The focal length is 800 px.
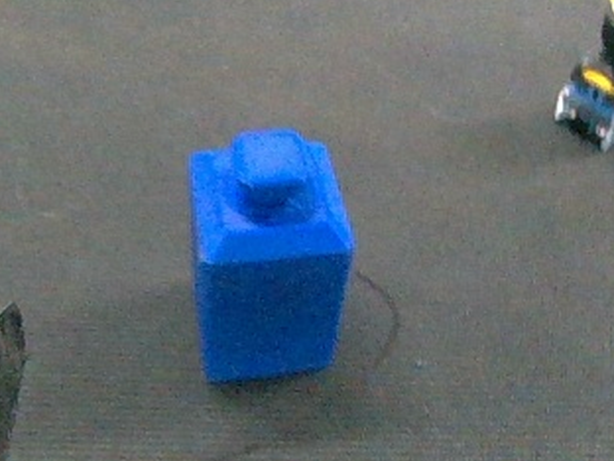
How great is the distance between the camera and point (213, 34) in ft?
1.371

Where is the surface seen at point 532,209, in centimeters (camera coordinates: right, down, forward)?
(9.7, -1.0, 34.9)

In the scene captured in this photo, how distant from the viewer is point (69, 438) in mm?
263

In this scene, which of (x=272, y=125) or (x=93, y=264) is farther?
(x=272, y=125)

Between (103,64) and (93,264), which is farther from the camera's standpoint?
(103,64)

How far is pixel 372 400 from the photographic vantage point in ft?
0.925

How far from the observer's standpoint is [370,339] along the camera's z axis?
0.298 metres

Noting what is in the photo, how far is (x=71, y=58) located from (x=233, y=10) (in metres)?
0.094

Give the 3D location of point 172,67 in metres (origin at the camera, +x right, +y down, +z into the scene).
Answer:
(-0.068, -0.083, 0.397)

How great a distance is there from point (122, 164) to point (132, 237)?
0.043 meters

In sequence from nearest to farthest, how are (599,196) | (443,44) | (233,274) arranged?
(233,274)
(599,196)
(443,44)

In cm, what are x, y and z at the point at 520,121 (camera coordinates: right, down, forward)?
(10.3, -5.4, 38.8)

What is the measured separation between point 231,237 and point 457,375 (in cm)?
11.0

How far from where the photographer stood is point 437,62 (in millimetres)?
416

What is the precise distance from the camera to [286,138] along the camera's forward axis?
9.19 inches

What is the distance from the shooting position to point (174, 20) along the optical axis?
42.4 centimetres

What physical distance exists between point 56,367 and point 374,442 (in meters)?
0.112

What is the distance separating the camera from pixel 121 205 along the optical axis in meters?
0.332

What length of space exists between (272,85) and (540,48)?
0.153 meters

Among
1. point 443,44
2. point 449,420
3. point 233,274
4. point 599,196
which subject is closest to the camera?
point 233,274

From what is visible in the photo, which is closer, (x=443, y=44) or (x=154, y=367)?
(x=154, y=367)

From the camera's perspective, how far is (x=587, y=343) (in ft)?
1.004

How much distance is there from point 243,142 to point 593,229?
18.2 centimetres
